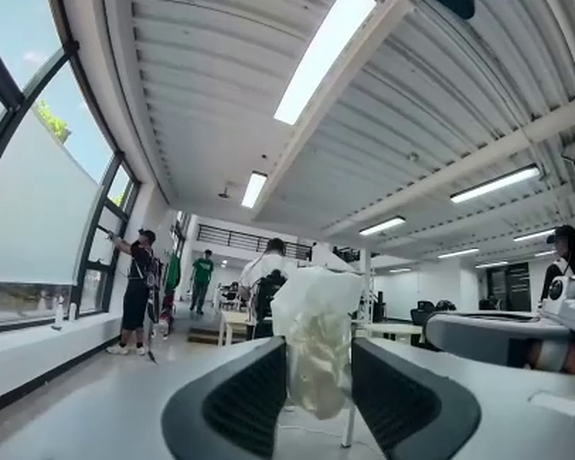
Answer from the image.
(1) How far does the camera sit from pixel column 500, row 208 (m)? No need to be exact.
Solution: About 2.8 metres.
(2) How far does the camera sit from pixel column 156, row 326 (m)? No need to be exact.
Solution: About 2.9 metres.
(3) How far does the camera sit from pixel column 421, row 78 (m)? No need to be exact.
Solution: About 1.4 metres.
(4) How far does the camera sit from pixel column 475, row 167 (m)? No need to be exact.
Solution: About 2.0 metres.
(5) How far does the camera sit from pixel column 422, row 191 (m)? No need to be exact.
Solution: About 2.7 metres.
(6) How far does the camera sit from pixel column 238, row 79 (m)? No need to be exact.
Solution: About 1.8 metres.
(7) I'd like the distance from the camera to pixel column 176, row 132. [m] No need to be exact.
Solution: About 2.6 metres.
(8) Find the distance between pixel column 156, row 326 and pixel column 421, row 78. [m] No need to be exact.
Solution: About 4.4 metres.
